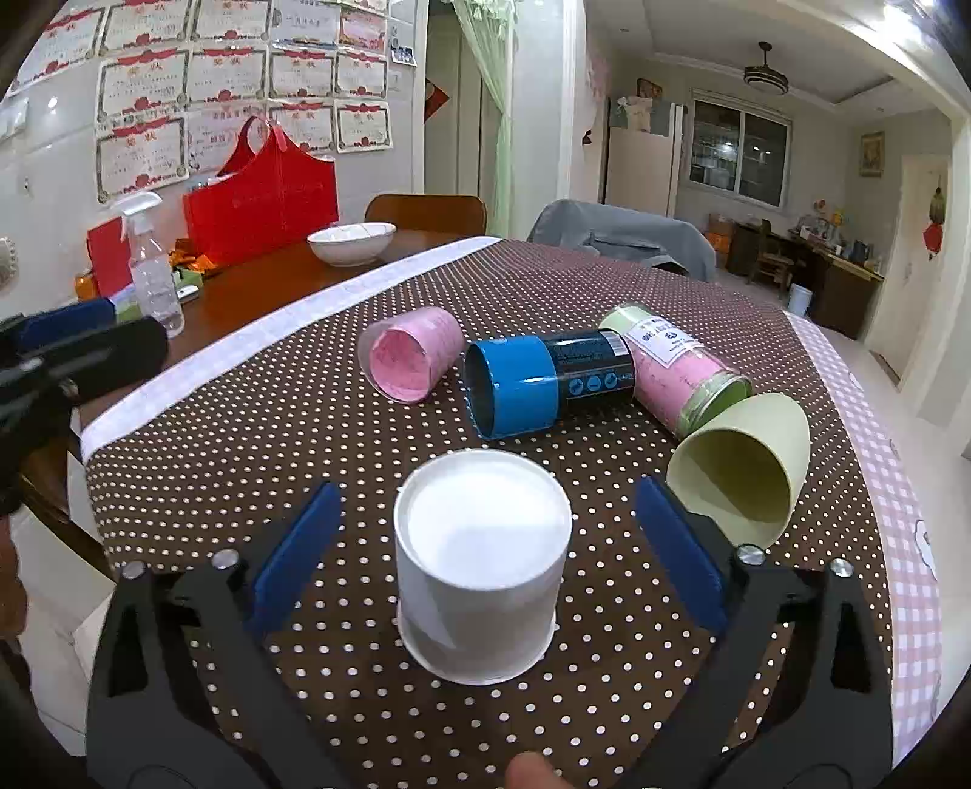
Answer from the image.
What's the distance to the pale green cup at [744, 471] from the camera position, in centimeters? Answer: Approx. 21.2 cm
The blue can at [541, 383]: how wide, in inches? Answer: Approx. 2.2 in
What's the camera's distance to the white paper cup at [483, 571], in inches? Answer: Approx. 3.5 in
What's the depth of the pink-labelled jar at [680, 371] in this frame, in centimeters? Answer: Approx. 23.4 cm
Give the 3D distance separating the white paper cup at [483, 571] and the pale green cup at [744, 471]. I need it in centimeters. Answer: Approx. 22.0 cm
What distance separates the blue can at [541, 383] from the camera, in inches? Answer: Approx. 8.9 in
